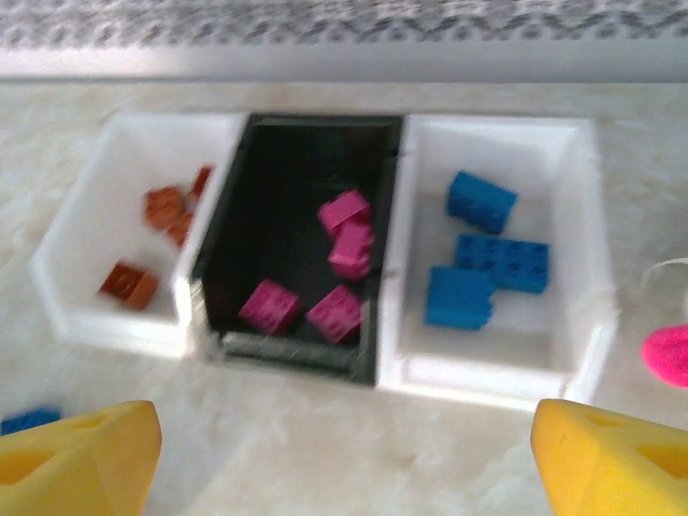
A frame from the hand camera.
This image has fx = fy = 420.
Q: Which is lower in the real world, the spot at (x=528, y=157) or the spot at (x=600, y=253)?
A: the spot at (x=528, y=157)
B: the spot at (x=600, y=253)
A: A
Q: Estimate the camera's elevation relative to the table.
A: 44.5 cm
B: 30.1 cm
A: B
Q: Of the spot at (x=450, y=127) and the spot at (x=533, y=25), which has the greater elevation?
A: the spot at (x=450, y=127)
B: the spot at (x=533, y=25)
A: A
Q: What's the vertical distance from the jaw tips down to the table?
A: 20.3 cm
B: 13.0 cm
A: A
